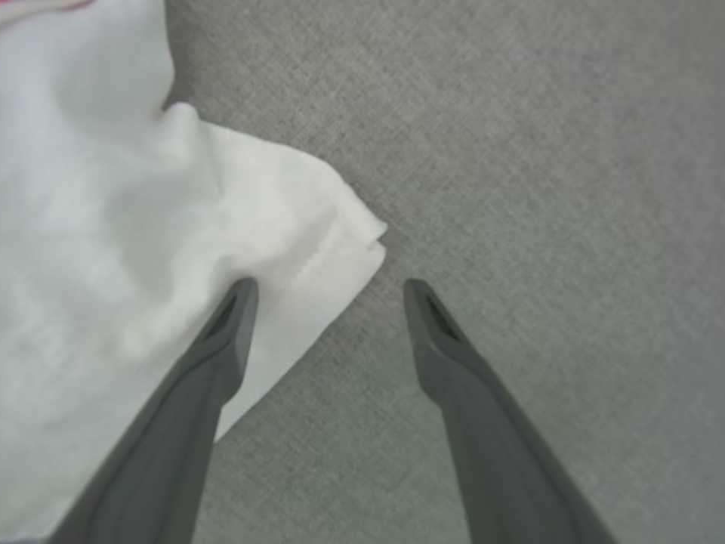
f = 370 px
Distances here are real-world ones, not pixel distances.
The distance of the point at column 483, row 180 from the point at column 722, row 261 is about 110 mm.
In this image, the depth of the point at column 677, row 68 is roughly 140 mm.
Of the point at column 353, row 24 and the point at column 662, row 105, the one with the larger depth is the point at column 662, row 105.
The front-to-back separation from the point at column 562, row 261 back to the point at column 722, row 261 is 21 mm.
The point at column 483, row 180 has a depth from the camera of 120 mm.
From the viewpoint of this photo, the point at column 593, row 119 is 130 mm away.
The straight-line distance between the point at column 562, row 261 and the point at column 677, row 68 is 87 mm.
